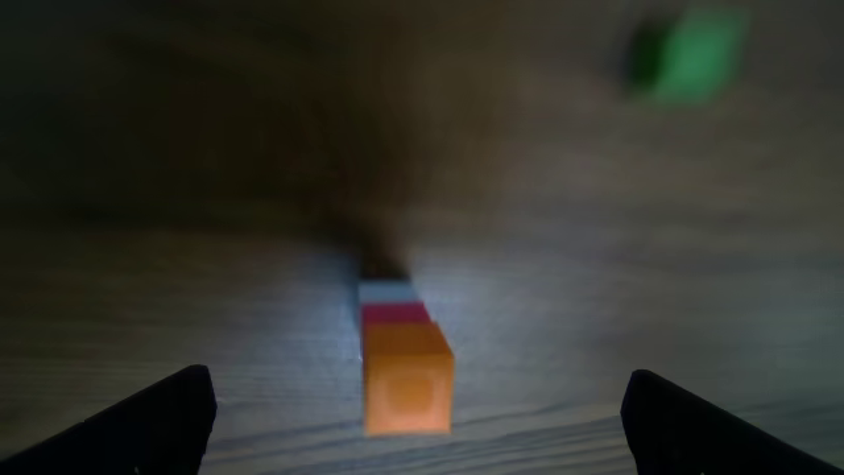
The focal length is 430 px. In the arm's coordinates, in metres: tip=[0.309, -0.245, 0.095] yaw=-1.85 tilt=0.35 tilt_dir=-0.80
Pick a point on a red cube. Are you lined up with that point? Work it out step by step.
Red cube: at (394, 314)
Going straight down, the gripper lands at: (381, 285)
Error right in the image: about 0.004 m
Error up in the image: about -0.005 m
Image right, in the arm's axes = (cos(yaw), sin(yaw)) = (cos(-1.85), sin(-1.85)) = (-0.276, -0.961)
Image up, in the arm's axes = (-sin(yaw), cos(yaw)) = (0.961, -0.276)
Move = error right * image right + error up * image up = 0.004 * (-0.276, -0.961) + (-0.005) * (0.961, -0.276) = (-0.006, -0.002) m
Target = tip + move = (0.309, -0.245) + (-0.006, -0.002) = (0.303, -0.247) m
Distance to move = sqrt((-0.006)^2 + (-0.002)^2) = 0.006 m
Lined up (within 0.02 m)? 0.006 < 0.02, so yes
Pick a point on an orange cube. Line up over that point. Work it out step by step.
Orange cube: at (405, 380)
Going straight down, the gripper lands at: (381, 285)
Error right in the image: about 0.003 m
Error up in the image: about -0.013 m
Image right, in the arm's axes = (cos(yaw), sin(yaw)) = (cos(-1.85), sin(-1.85)) = (-0.276, -0.961)
Image up, in the arm's axes = (-sin(yaw), cos(yaw)) = (0.961, -0.276)
Move = error right * image right + error up * image up = 0.003 * (-0.276, -0.961) + (-0.013) * (0.961, -0.276) = (-0.013, 0.001) m
Target = tip + move = (0.309, -0.245) + (-0.013, 0.001) = (0.296, -0.244) m
Distance to move = sqrt((-0.013)^2 + 0.001^2) = 0.013 m
Lined up already (within 0.02 m)? 0.013 < 0.02, so yes
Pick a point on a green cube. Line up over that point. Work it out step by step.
Green cube: at (686, 53)
Going straight down, the gripper lands at: (381, 285)
Error right in the image: about 0.127 m
Error up in the image: about 0.103 m
Image right, in the arm's axes = (cos(yaw), sin(yaw)) = (cos(-1.85), sin(-1.85)) = (-0.276, -0.961)
Image up, in the arm's axes = (-sin(yaw), cos(yaw)) = (0.961, -0.276)
Move = error right * image right + error up * image up = 0.127 * (-0.276, -0.961) + 0.103 * (0.961, -0.276) = (0.064, -0.150) m
Target = tip + move = (0.309, -0.245) + (0.064, -0.150) = (0.373, -0.395) m
Distance to move = sqrt(0.064^2 + (-0.150)^2) = 0.163 m
Lined up already (within 0.02 m)? 0.163 >= 0.02, so no
